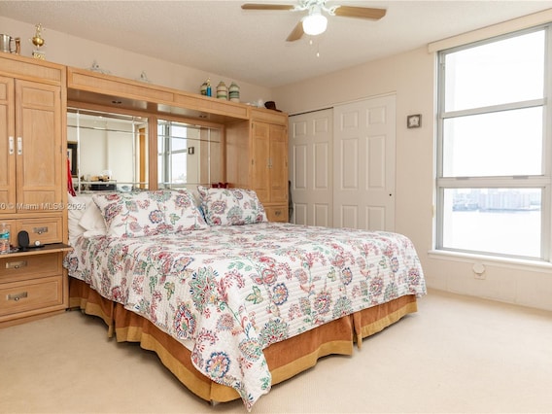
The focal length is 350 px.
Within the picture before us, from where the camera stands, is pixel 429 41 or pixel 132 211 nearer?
pixel 132 211

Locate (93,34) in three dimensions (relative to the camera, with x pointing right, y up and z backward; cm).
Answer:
(-178, 168, -342)

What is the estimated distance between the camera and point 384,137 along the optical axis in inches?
163

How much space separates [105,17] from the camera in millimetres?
3083

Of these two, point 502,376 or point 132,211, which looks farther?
point 132,211

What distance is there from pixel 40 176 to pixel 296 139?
10.6 ft

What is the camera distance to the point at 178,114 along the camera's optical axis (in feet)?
13.5

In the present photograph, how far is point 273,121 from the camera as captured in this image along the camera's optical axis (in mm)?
4758

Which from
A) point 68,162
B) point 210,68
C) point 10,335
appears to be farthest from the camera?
point 210,68

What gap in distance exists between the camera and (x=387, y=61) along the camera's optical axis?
4.08m

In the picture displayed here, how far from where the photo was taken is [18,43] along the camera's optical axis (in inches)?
112

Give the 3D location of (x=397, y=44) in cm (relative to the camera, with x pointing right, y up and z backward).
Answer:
(128, 171, -370)

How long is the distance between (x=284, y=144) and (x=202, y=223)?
211 cm

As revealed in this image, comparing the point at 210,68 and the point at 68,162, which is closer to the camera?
the point at 68,162

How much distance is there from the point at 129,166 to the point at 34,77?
1.20 meters

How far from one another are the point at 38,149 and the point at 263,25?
7.26ft

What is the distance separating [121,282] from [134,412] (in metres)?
0.86

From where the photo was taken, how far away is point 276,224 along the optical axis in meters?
3.55

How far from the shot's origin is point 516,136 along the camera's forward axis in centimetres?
335

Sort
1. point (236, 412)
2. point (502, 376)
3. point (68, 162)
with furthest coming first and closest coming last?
point (68, 162) > point (502, 376) > point (236, 412)

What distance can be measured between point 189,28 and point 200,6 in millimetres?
446

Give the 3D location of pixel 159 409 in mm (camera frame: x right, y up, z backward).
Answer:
(-549, -958, -1659)

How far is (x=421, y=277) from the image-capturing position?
2818mm
